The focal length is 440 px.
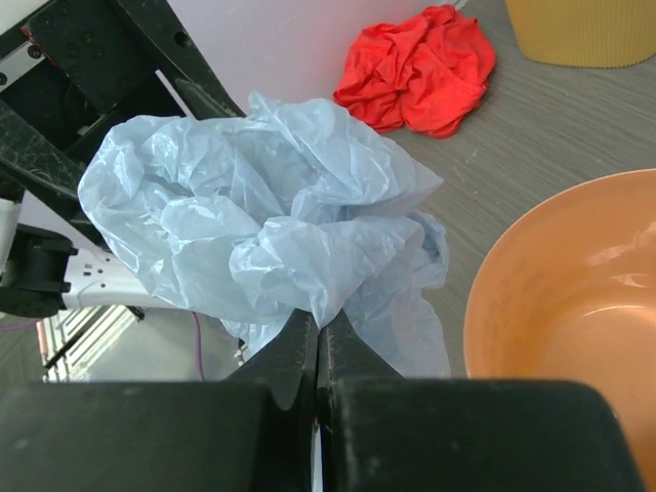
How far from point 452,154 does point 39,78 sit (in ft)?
1.885

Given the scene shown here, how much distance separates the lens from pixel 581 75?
62.4cm

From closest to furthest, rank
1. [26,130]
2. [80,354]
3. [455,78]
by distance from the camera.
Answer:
[26,130], [455,78], [80,354]

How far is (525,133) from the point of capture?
2.068 feet

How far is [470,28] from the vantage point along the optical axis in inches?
28.29

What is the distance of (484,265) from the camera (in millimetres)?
332

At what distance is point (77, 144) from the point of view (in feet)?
0.725

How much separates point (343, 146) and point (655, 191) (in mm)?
272

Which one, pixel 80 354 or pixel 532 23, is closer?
pixel 532 23

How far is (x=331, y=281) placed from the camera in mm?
125

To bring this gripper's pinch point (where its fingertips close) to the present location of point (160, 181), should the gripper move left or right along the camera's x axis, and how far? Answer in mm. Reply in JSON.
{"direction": "left", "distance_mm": 54}

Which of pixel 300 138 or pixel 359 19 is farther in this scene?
pixel 359 19

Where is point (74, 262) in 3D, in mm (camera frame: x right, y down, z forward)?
(-300, 20, 519)

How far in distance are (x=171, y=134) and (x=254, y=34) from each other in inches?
25.39

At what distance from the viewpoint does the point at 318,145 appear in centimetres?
16.2

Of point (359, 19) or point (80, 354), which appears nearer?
point (359, 19)

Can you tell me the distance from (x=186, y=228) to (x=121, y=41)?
14.1cm

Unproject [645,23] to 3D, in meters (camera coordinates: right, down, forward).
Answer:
(0.385, -0.271, 0.536)

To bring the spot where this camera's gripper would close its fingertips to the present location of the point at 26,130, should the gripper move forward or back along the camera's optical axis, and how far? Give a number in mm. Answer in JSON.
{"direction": "forward", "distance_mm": 42}

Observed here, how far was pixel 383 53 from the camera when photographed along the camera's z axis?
753 millimetres

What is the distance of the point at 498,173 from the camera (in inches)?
24.72

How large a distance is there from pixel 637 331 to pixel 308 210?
1.569 feet

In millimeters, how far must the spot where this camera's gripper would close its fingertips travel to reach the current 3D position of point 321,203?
35

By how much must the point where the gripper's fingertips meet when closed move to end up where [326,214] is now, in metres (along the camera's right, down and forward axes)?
(0.003, -0.031, 0.002)

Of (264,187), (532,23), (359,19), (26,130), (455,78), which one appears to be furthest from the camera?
(359,19)

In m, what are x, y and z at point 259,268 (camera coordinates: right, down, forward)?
(-0.019, 0.006, 0.124)

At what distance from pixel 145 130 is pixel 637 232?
0.376m
